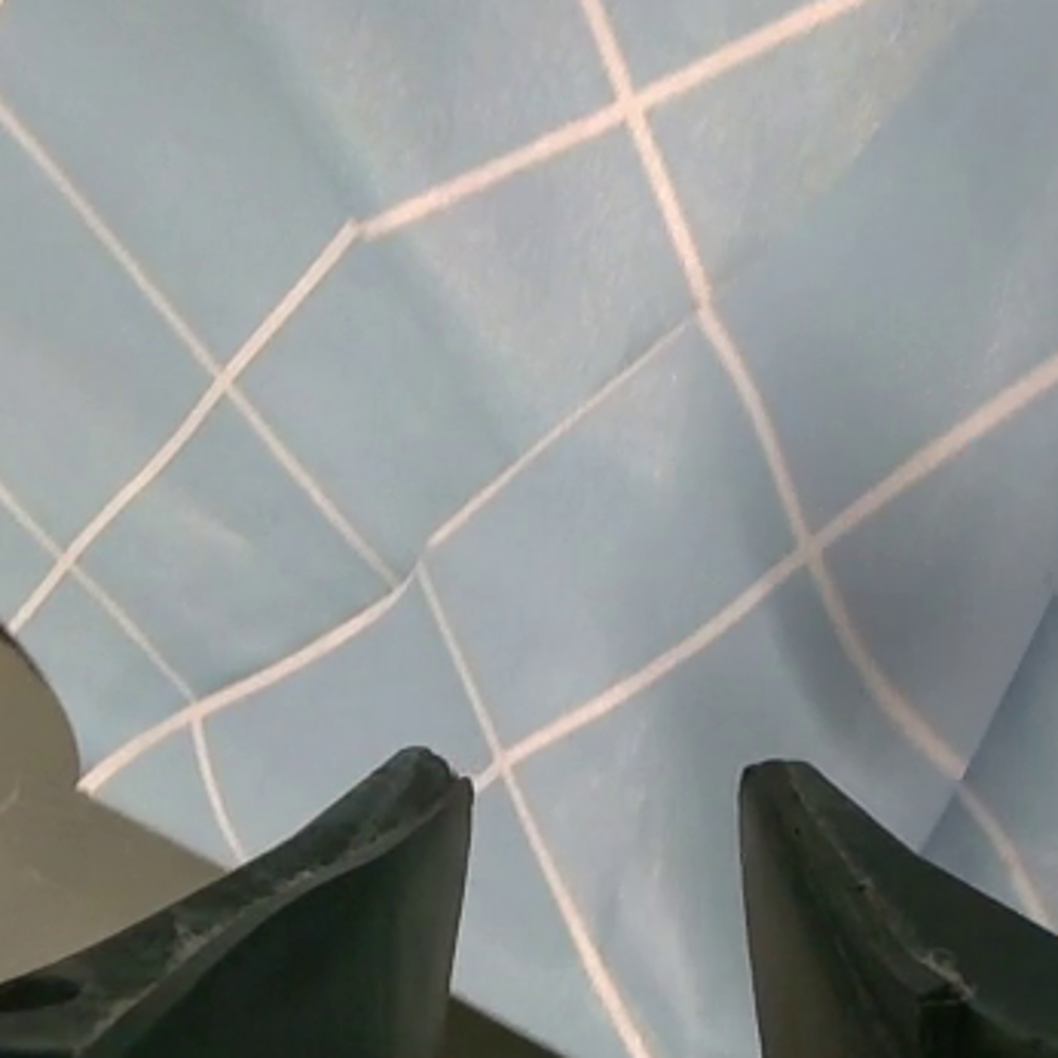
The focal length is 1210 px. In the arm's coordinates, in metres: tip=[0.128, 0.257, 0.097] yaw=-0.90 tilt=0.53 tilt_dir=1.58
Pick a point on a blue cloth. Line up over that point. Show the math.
Blue cloth: pixel (989, 359)
Where the gripper would land: (768, 566)
Offset right in the image ≈ 0.028 m
Offset up in the image ≈ 0.037 m
Image right, in the arm's axes = (cos(yaw), sin(yaw)) = (cos(-0.90), sin(-0.90)) = (0.622, -0.783)
Image up, in the arm's axes = (-sin(yaw), cos(yaw)) = (0.783, 0.622)
Move = offset right × image right + offset up × image up = 0.028 × (0.622, -0.783) + 0.037 × (0.783, 0.622) = (0.046, 0.001) m
Goal = tip + move = (0.128, 0.257) + (0.046, 0.001) = (0.174, 0.258) m
Length of the move = √(0.046² + 0.001²) = 0.046 m
Lined up before the move (within 0.02 m)? 0.046 ≥ 0.02, so no
